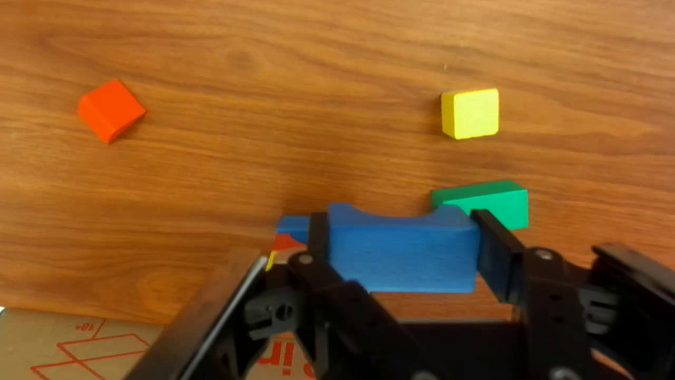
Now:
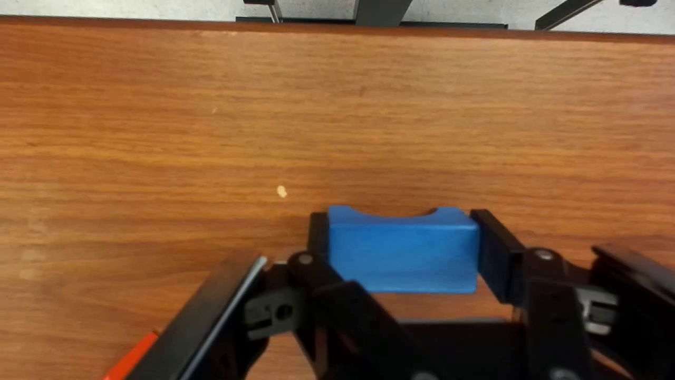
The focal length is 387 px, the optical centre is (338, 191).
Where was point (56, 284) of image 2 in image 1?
[54, 37]
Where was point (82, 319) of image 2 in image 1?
[73, 66]
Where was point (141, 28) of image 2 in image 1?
out of view
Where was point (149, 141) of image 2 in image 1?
out of view
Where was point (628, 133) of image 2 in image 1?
out of view
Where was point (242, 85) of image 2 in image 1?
out of view
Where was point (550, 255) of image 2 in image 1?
on the gripper
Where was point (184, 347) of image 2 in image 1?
on the gripper
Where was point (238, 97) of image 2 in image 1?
out of view
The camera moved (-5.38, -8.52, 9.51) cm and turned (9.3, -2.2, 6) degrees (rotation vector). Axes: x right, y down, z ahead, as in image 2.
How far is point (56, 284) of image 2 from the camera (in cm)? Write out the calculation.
Match in image 1: (54, 37)
Lens distortion: small
With the camera's turn undone = (54, 37) rotated by (-9.3, 2.2, -6) degrees = (77, 136)
Disparity in y = 136 - 284 = -148 px
Pixels from centre = 136 - 191 = -55 px
Depth = (focal length * move down - pixels from centre * move ahead) / disparity = (387 * (-8.52) - (-55) * 9.51) / (-148) = (-3297.24 - (-523.05)) / (-148) = -2774.19 / (-148) = 18.7 cm
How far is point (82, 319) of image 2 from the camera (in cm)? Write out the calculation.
Match in image 1: (73, 66)
Lens distortion: small
With the camera's turn undone = (73, 66) rotated by (-9.3, 2.2, -6) degrees = (94, 160)
Disparity in y = 160 - 319 = -159 px
Pixels from centre = 160 - 191 = -31 px
Depth = (focal length * move down - pixels from centre * move ahead) / disparity = (387 * (-8.52) - (-31) * 9.51) / (-159) = (-3297.24 - (-294.81)) / (-159) = -3002.43 / (-159) = 18.9 cm
